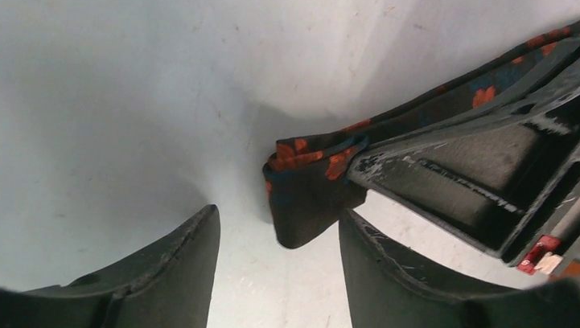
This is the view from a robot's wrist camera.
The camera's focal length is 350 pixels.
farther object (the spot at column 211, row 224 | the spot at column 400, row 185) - The spot at column 400, row 185
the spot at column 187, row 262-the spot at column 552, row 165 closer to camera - The spot at column 187, row 262
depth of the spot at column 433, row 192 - 17.0cm
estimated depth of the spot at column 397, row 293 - 7.3cm
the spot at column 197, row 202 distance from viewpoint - 14.7cm
